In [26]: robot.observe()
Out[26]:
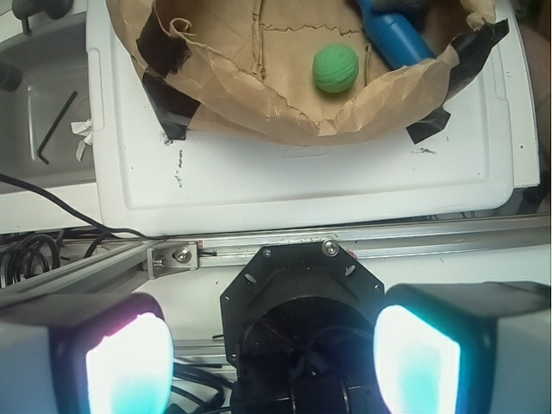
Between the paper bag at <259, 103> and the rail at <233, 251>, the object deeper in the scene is the rail.
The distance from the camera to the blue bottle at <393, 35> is 238 millimetres.
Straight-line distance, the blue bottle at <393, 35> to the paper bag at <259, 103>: 170 millimetres.
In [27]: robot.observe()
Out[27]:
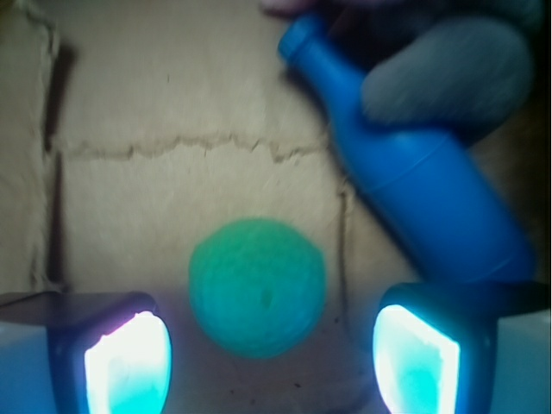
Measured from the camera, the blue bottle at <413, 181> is 82 millimetres away.
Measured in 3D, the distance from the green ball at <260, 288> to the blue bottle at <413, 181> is 54 millimetres.
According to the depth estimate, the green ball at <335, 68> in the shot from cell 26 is 244 millimetres from the camera.
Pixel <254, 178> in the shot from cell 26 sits 286 millimetres from the camera.
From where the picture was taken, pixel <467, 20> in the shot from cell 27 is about 64 millimetres away.
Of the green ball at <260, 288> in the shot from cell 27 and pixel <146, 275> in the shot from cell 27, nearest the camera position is the green ball at <260, 288> in the shot from cell 27.
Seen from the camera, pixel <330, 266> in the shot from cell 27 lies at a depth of 105 millimetres.
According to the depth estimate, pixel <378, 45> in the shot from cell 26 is 253 millimetres from the camera.
